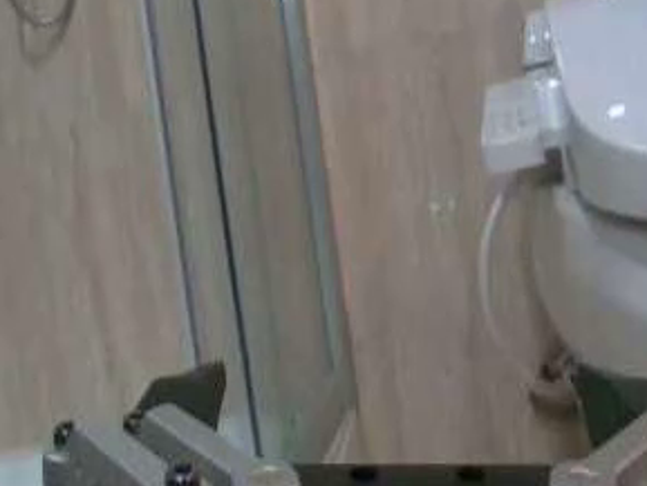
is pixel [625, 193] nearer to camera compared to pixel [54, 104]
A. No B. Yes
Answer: B. Yes
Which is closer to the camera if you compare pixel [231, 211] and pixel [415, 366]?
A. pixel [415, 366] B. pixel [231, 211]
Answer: B. pixel [231, 211]
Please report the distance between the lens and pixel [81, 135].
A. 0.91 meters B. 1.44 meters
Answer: B. 1.44 meters
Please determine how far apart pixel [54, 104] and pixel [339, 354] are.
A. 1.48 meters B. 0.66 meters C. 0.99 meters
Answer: B. 0.66 meters
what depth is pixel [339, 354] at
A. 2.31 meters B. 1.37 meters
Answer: B. 1.37 meters
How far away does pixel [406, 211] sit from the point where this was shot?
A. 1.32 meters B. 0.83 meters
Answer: A. 1.32 meters
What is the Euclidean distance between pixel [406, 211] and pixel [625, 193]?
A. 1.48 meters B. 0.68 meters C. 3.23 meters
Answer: B. 0.68 meters
